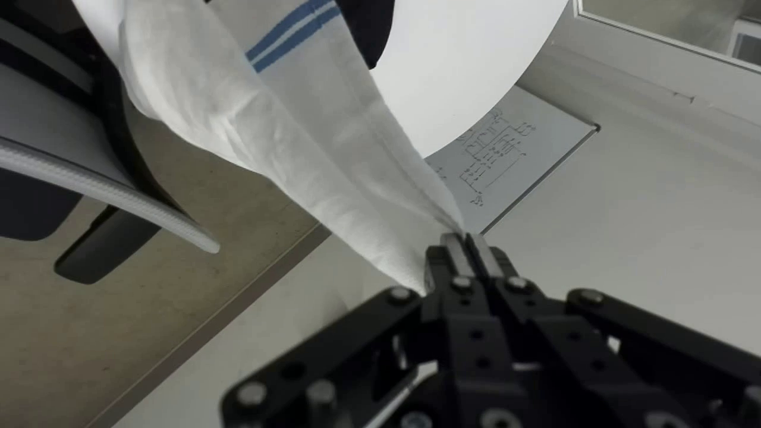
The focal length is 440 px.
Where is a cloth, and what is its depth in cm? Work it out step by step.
Pixel: (278, 106)
Edges: (257, 172), (350, 33)
Apparent size = √((350 − 257)² + (172 − 33)²) = 167 px
True size ≈ 7.8 cm
Depth = focal length × true size / apparent size = 440 × 7.8 / 167 = 20.6 cm
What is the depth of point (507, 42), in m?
0.874
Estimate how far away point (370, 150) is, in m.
0.195
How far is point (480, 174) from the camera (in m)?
1.725
